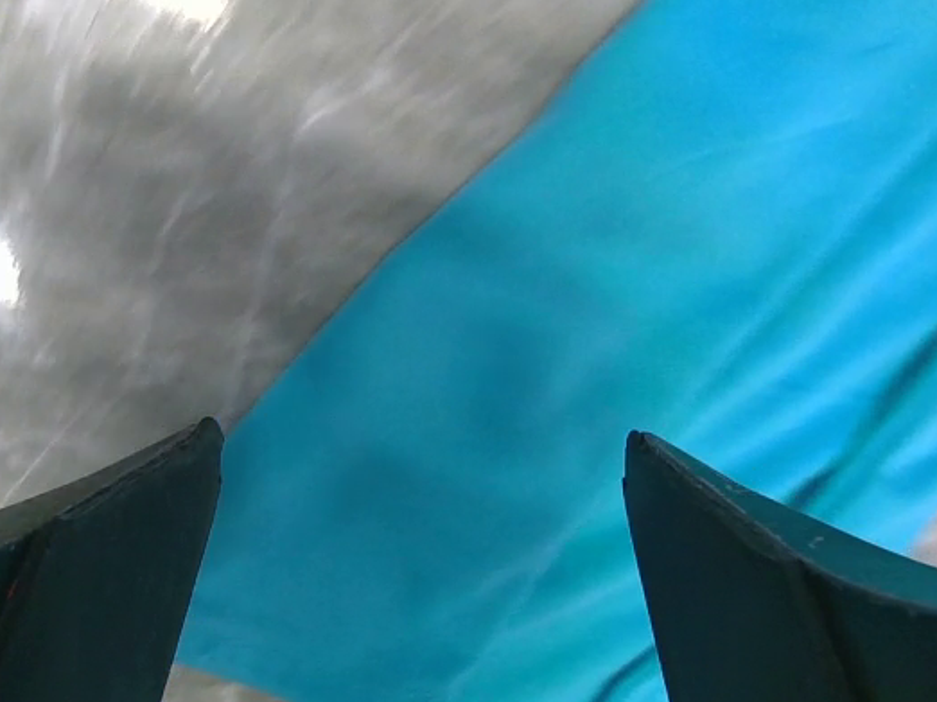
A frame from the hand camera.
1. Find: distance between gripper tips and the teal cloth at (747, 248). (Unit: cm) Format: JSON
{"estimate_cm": 12}
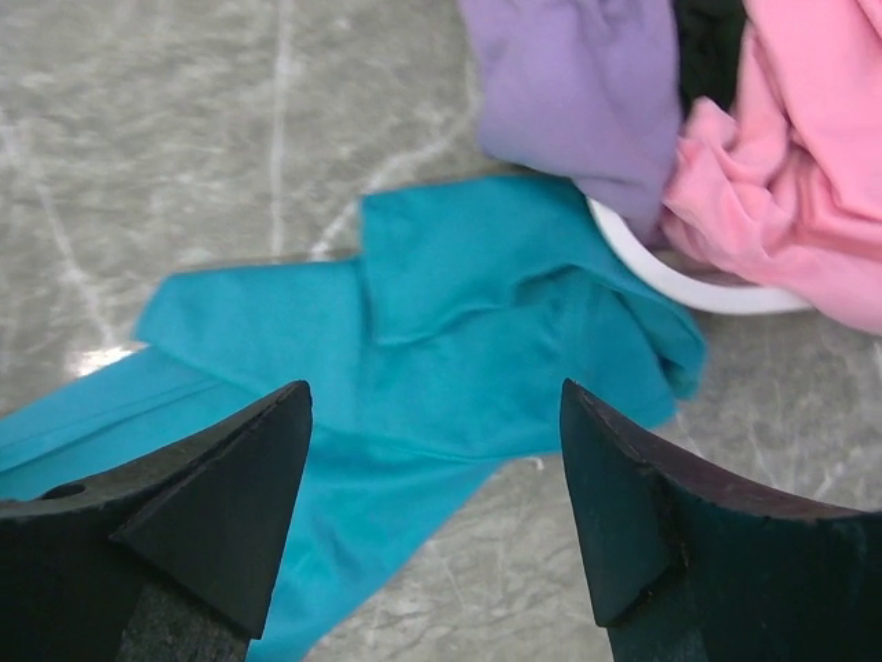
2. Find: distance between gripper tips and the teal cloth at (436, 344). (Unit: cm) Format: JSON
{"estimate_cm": 16}
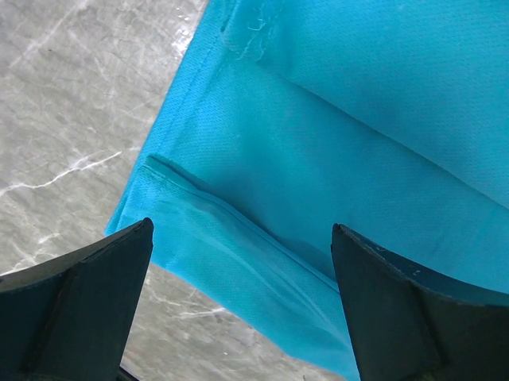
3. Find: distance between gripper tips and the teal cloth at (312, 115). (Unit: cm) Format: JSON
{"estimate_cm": 6}
